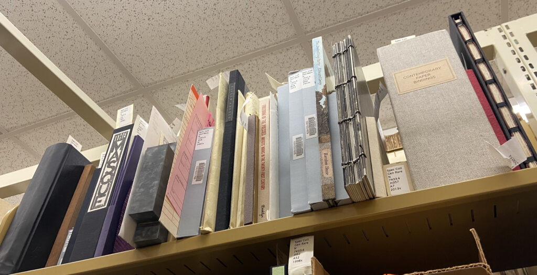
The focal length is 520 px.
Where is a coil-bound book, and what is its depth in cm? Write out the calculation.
Pixel: (353, 120)
Edges: (346, 39), (361, 200)
Apparent span = √((361 - 346)² + (200 - 39)²) = 162 px
Real span ≈ 27.4 cm
Distance from the camera = focal length × real span / apparent span = 520 × 27.4 / 162 = 88.0 cm
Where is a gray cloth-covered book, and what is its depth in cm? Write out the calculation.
Pixel: (438, 113)
Edges: (408, 40), (465, 179)
Apparent span = √((465 - 408)² + (179 - 40)²) = 150 px
Real span ≈ 26.2 cm
Distance from the camera = focal length × real span / apparent span = 520 × 26.2 / 150 = 90.8 cm
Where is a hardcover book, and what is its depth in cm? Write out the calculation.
Pixel: (322, 117)
Edges: (319, 36), (329, 204)
Apparent span = √((329 - 319)² + (204 - 36)²) = 168 px
Real span ≈ 30.4 cm
Distance from the camera = focal length × real span / apparent span = 520 × 30.4 / 168 = 94.1 cm
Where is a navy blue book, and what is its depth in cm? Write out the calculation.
Pixel: (228, 152)
Edges: (221, 229), (237, 70)
Apparent span = √((237 - 221)² + (229 - 70)²) = 160 px
Real span ≈ 31.5 cm
Distance from the camera = focal length × real span / apparent span = 520 × 31.5 / 160 = 102.4 cm
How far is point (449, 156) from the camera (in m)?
0.857
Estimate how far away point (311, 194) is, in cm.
88.3
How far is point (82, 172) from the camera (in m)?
1.221
